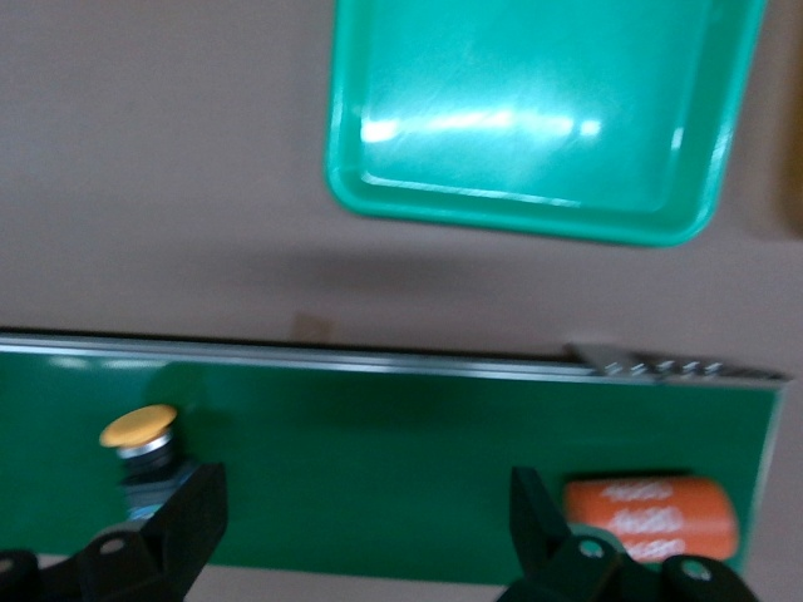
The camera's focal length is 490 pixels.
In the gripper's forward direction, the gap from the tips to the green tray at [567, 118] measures 0.178 meters.
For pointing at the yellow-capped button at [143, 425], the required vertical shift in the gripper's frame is down.
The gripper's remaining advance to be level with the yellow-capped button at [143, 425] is 0.125 meters.
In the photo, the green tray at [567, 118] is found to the right of the gripper.
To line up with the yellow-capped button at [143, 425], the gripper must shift left.
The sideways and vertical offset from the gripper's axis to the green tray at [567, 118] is 0.121 meters to the right and 0.163 meters up.
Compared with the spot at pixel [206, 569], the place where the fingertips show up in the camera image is higher.
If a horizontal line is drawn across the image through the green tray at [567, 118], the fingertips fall below it.
